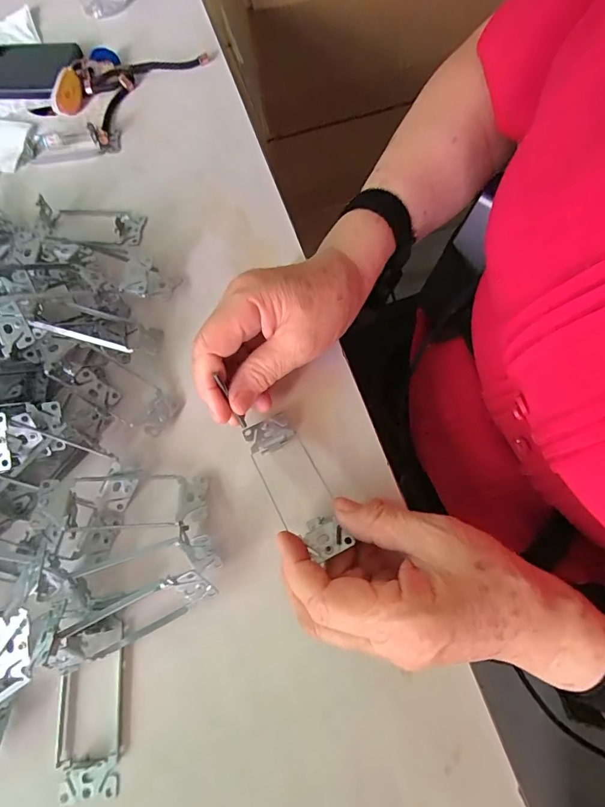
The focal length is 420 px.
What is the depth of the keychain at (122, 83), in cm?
45.8
